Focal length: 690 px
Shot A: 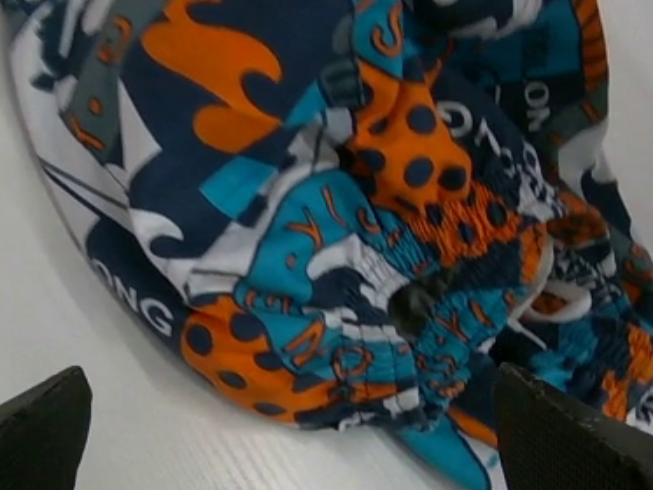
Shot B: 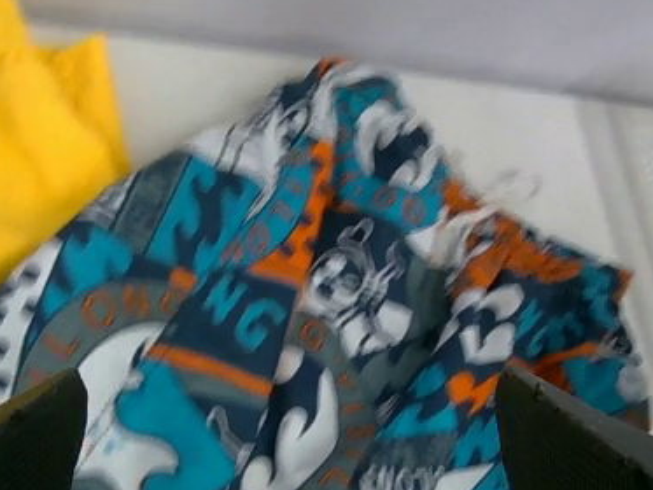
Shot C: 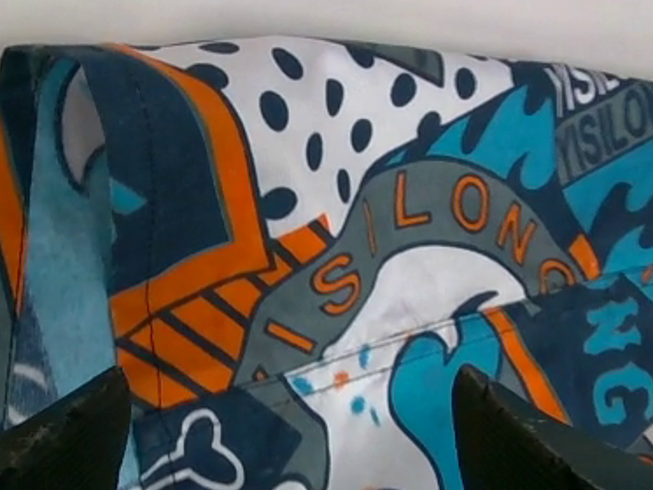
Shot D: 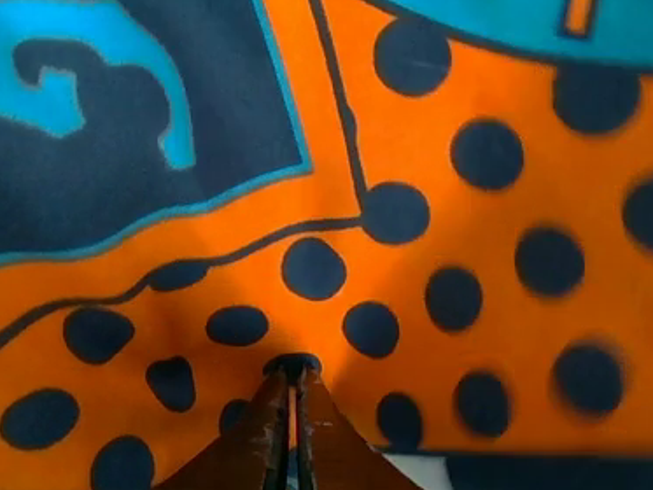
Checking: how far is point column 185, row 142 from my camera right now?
12.7 cm or so.

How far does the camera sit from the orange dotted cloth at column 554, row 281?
The orange dotted cloth at column 554, row 281 sits about 14.1 cm away.

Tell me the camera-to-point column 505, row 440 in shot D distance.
It's about 14.3 cm away.

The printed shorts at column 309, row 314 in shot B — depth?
Roughly 48.6 cm from the viewpoint.

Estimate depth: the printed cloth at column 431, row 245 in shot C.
Depth: 24.2 cm.

